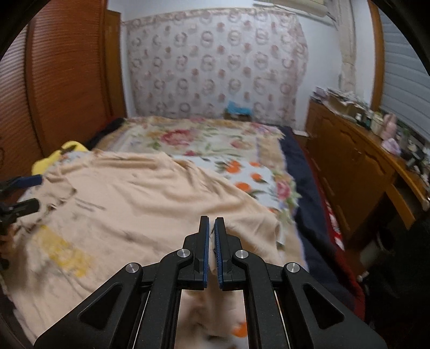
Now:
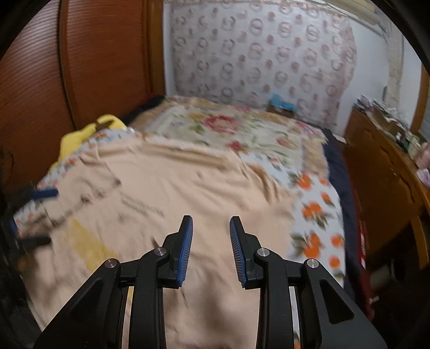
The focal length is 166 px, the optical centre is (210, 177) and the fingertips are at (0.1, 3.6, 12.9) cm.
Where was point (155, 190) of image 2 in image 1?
[101, 192]
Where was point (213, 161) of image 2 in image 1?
[146, 162]
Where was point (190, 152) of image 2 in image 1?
[130, 159]
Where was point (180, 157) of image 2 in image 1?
[122, 164]
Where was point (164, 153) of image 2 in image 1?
[109, 163]
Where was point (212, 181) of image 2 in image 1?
[145, 179]
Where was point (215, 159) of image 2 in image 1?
[148, 161]
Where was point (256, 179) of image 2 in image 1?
[181, 171]
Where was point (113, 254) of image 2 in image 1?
[69, 245]
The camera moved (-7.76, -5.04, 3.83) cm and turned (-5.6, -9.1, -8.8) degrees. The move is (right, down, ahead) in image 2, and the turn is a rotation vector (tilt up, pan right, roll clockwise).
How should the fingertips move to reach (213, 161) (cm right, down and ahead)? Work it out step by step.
In image 1: (146, 162)
Lens distortion: too large to triangulate
Estimated depth ≈ 30.8 cm
Right of the camera = (x − centre x) × depth / focal length = (213 − 210) × 30.8 / 166 = 0.6 cm
Down from the camera = (y − centre y) × depth / focal length = (161 − 177) × 30.8 / 166 = -3.0 cm
Offset = (right, down, depth) − fingertips = (0.6, -3.0, 30.8) − (0.1, 3.6, 12.9) = (0.5, -6.6, 17.9) cm
Between the fingers? no
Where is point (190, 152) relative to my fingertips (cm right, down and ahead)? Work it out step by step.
In image 1: (130, 159)
Lens distortion: too large to triangulate
Estimated depth ≈ 32.8 cm
Right of the camera ≈ -4.1 cm
Down from the camera ≈ -5.0 cm
Offset = (right, down, depth) − fingertips = (-4.1, -5.0, 32.8) − (0.1, 3.6, 12.9) = (-4.2, -8.6, 19.9) cm
Between the fingers? no
